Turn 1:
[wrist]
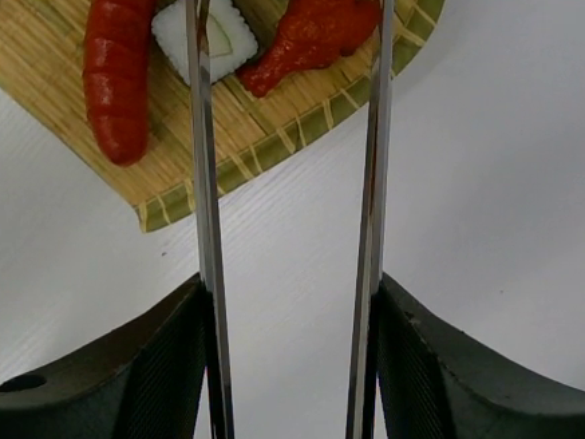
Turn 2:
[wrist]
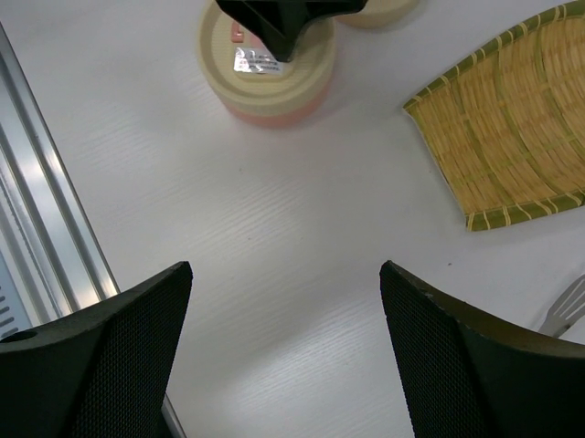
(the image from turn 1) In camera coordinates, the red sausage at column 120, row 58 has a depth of 23.3 cm.
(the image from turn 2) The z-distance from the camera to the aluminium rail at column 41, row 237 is 34.8 cm.
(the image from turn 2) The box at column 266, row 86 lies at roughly 28.9 cm from the camera.
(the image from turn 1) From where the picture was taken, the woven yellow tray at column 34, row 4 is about 23.8 cm away.
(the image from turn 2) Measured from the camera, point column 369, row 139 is 34.2 cm away.
